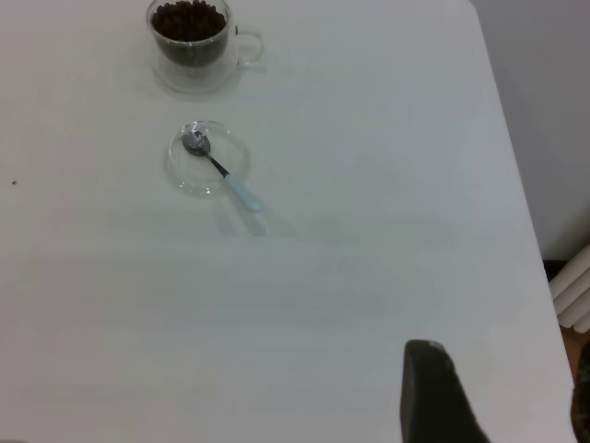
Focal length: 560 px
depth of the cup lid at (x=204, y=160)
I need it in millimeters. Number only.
570
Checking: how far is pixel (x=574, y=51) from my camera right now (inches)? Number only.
34.0
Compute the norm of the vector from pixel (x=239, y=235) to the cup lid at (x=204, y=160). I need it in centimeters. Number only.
9.6
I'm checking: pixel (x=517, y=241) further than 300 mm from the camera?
Yes.
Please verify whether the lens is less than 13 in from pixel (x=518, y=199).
No.
